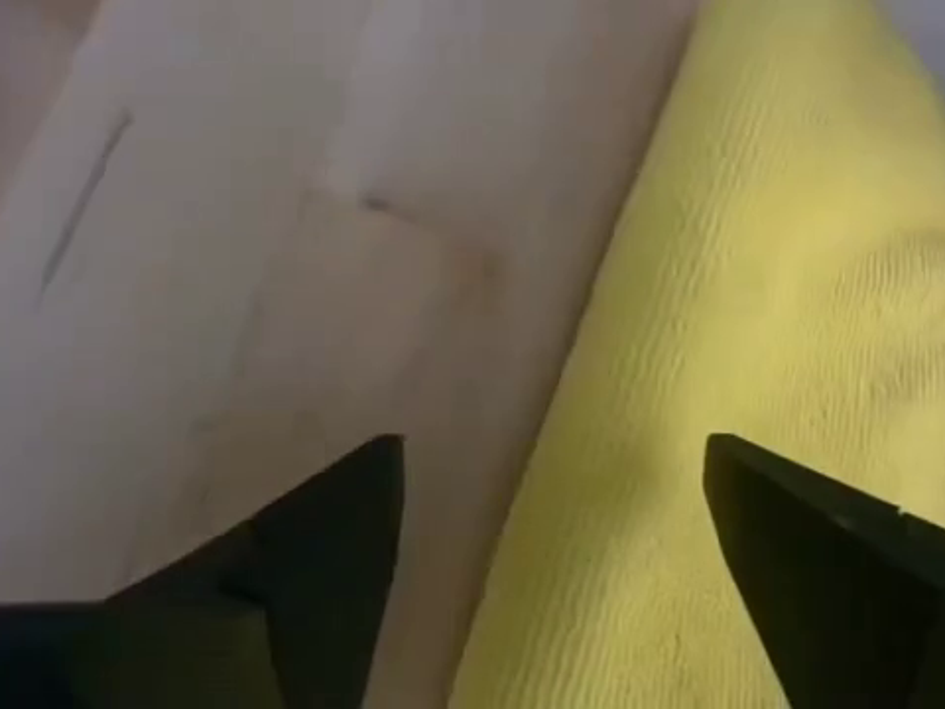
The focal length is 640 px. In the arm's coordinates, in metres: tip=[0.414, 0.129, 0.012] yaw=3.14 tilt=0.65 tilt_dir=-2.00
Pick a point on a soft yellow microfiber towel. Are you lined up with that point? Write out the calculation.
Soft yellow microfiber towel: pixel (810, 323)
Spot straight below the gripper: (533, 467)
Error right in the picture ≈ 0.072 m
Error up in the picture ≈ 0.036 m
Picture right, in the arm's axes = (cos(yaw), sin(yaw)) = (cos(3.14), sin(3.14)) = (-1.000, 0.002)
Picture up, in the arm's axes = (-sin(yaw), cos(yaw)) = (-0.002, -1.000)
Move = error right × picture right + error up × picture up = 0.072 × (-1.000, 0.002) + 0.036 × (-0.002, -1.000) = (-0.072, -0.036) m
Goal = tip + move = (0.414, 0.129) + (-0.072, -0.036) = (0.342, 0.093) m
Length of the move = √((-0.072)² + (-0.036)²) = 0.080 m
Lined up (within 0.02 m)? 0.080 ≥ 0.02, so no
